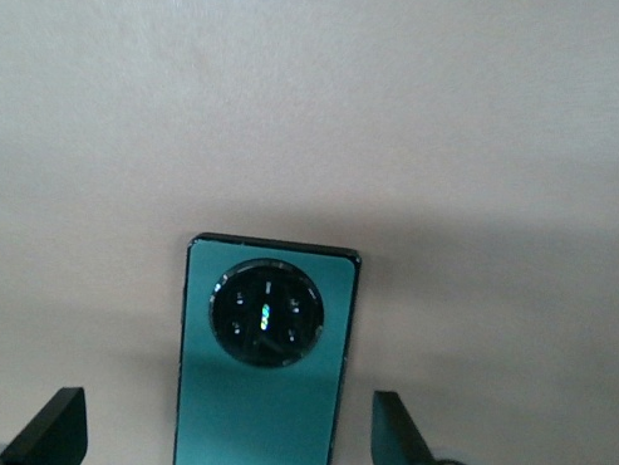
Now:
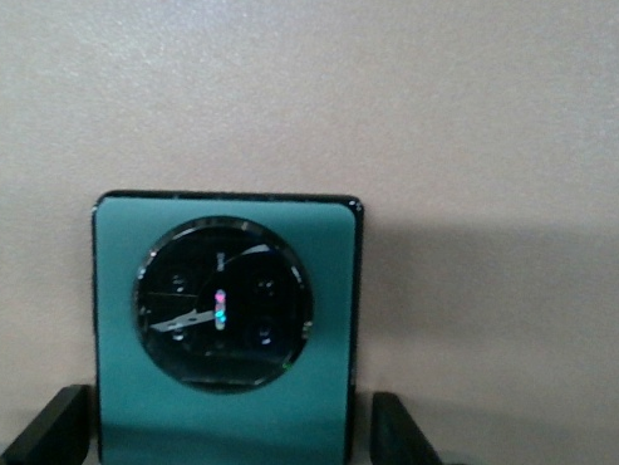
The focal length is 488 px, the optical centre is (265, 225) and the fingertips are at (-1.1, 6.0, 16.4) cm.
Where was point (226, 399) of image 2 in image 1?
[264, 371]
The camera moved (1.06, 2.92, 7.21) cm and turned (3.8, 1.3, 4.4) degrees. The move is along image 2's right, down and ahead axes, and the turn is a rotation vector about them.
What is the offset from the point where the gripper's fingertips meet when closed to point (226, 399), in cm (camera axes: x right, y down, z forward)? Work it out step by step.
Match in image 1: (264, 371)
Lens distortion: small
Corrected for the turn = (264, 371) rotated by (-3.8, -1.3, -4.4) degrees = (266, 407)
Disparity in x = 266 − 226 = 40 px
Pixels from centre = 266 − 265 = 1 px
Depth = (focal length × move right − pixels from centre × move ahead) ÷ disparity = (488 × 1.06 − 1 × 7.21) ÷ 40 = (517.28 − 7.21) ÷ 40 = 510.07 ÷ 40 = 12.8 cm
Right of the camera = (x − centre x) × depth ÷ focal length = (226 − 265) × 12.8 ÷ 488 = -1.0 cm
Down from the camera = (y − centre y) × depth ÷ focal length = (399 − 225) × 12.8 ÷ 488 = 4.6 cm
Offset = (right, down, depth) − fingertips = (-1.0, 4.6, 12.8) − (-1.1, 6.0, 16.4) = (0.1, -1.4, -3.6) cm
Between the fingers? maybe
